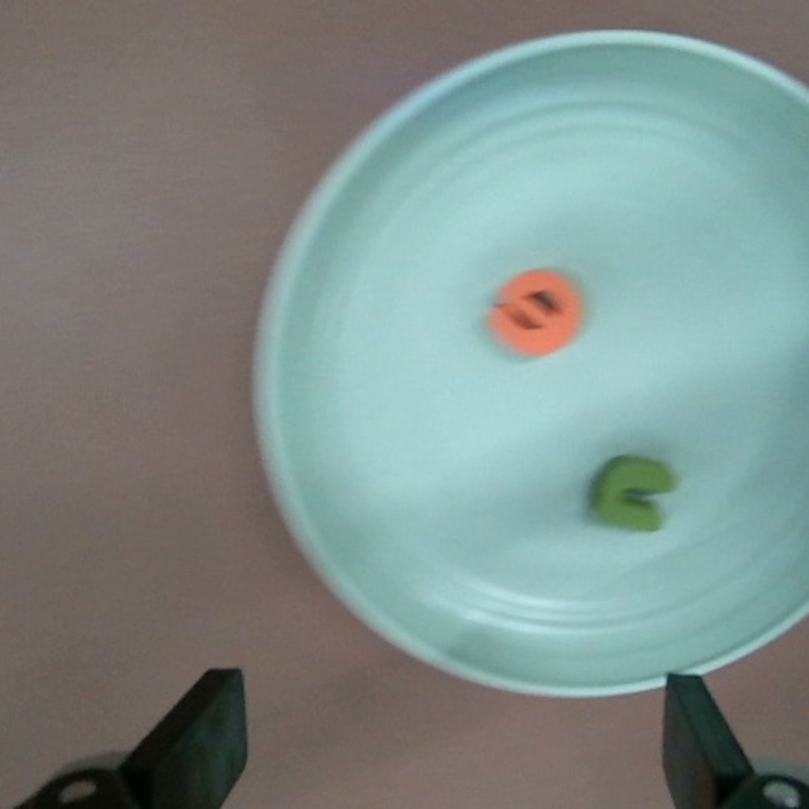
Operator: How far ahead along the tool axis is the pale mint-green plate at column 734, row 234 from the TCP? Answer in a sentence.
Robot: Only counting the approach direction, the pale mint-green plate at column 734, row 234 is forward of the fingertip plane by 6.3 centimetres.
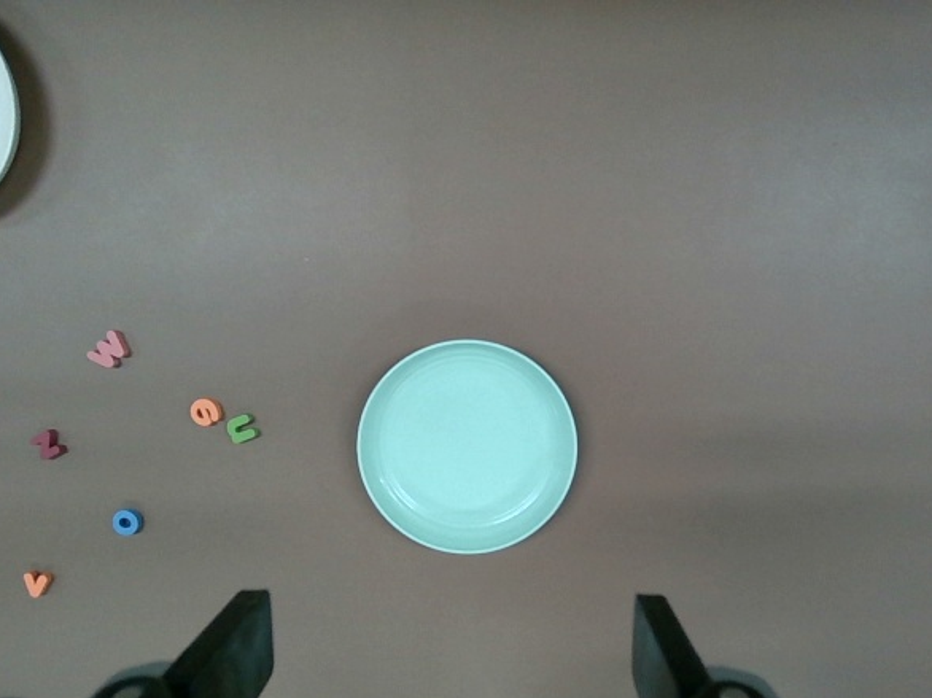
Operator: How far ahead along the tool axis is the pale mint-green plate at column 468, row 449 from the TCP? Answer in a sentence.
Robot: Only counting the approach direction, the pale mint-green plate at column 468, row 449 is forward of the fingertip plane by 40.8 centimetres.
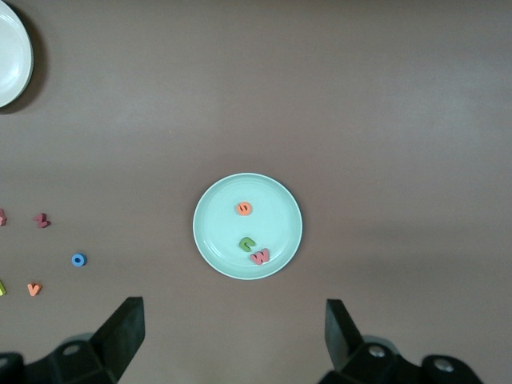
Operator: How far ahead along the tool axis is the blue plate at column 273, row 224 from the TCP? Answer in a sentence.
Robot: Only counting the approach direction, the blue plate at column 273, row 224 is forward of the fingertip plane by 41.2 centimetres.
